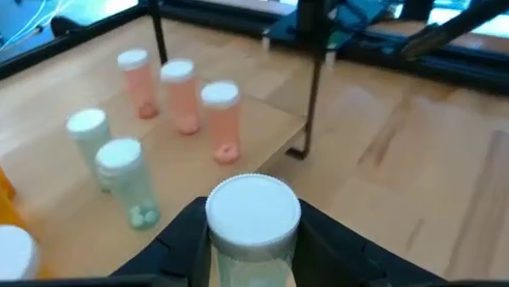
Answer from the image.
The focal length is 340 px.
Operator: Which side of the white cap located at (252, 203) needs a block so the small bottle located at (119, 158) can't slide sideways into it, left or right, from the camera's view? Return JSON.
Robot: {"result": "left"}
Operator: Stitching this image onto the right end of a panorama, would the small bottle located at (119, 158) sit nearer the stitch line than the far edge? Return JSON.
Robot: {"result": "yes"}
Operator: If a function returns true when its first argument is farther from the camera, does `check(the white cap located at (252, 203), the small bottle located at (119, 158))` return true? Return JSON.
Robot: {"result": "no"}
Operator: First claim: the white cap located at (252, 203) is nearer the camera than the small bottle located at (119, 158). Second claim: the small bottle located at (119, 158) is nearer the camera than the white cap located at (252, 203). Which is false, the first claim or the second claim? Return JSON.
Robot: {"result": "the second claim"}
